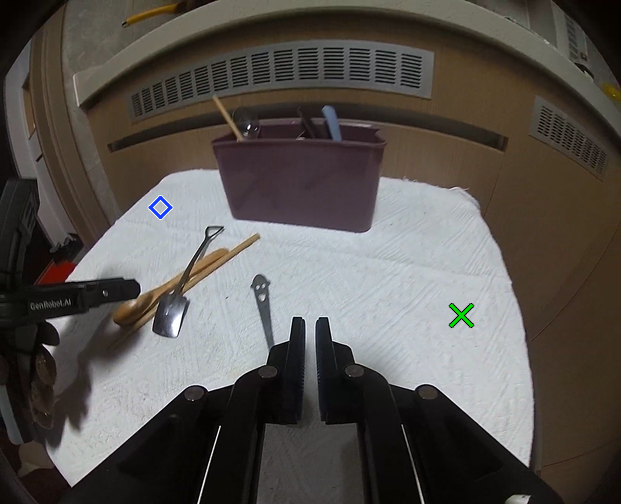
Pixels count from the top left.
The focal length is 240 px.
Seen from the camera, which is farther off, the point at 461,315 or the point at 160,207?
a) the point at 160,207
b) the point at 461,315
a) the point at 160,207
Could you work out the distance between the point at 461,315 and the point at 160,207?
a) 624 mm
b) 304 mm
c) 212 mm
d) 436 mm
d) 436 mm
